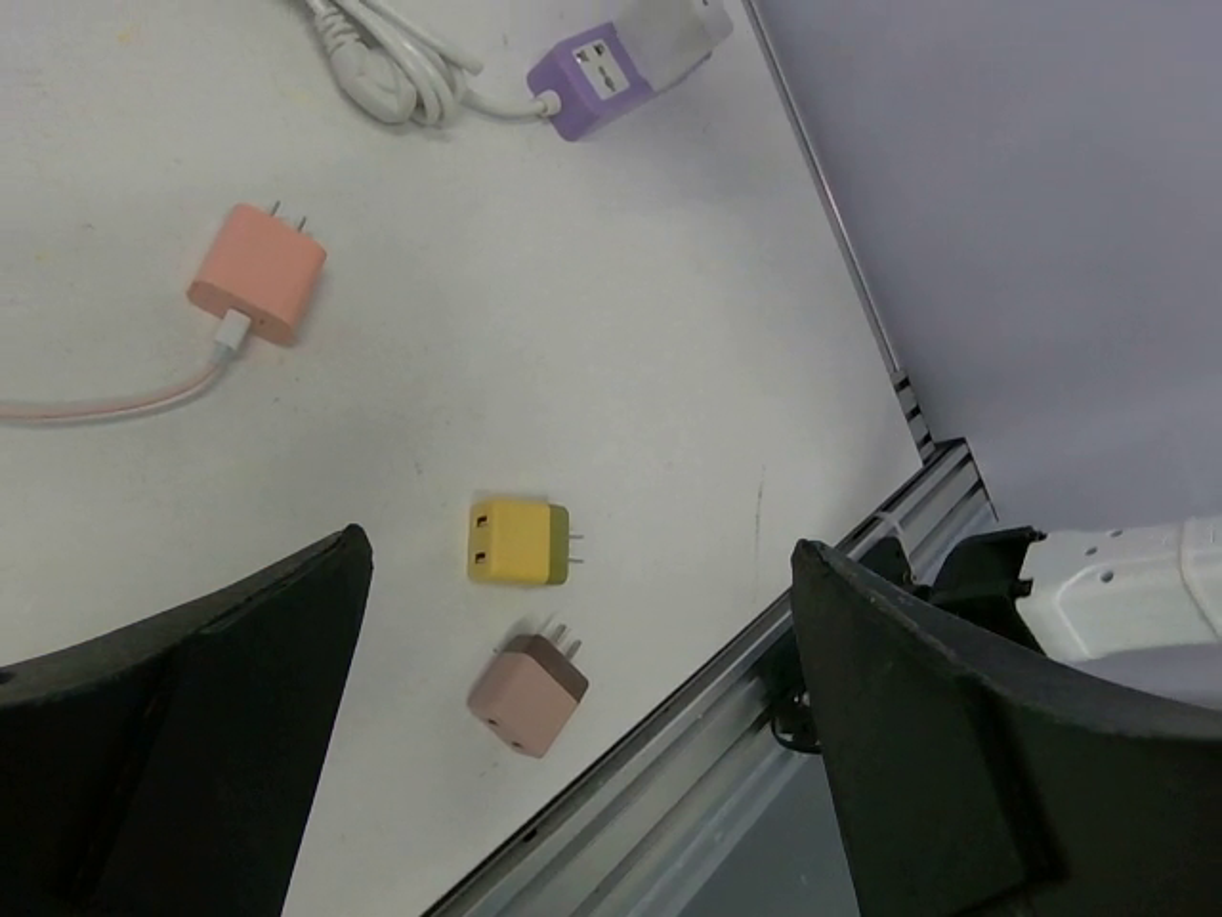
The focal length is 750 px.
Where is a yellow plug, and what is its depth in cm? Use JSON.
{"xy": [520, 535], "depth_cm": 36.9}
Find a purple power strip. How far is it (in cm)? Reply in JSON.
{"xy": [592, 71], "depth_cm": 45.9}
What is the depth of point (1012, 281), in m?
0.65
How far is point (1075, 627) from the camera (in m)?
0.41
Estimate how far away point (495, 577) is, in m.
0.36
